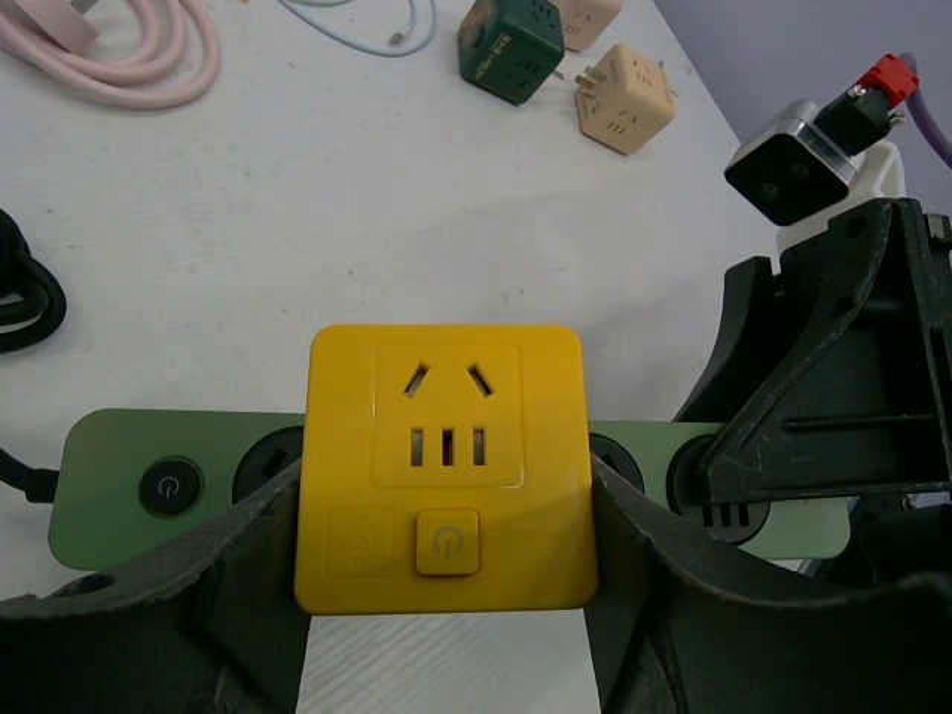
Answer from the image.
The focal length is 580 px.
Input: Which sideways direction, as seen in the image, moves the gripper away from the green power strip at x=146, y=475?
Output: right
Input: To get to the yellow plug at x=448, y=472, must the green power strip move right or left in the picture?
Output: right
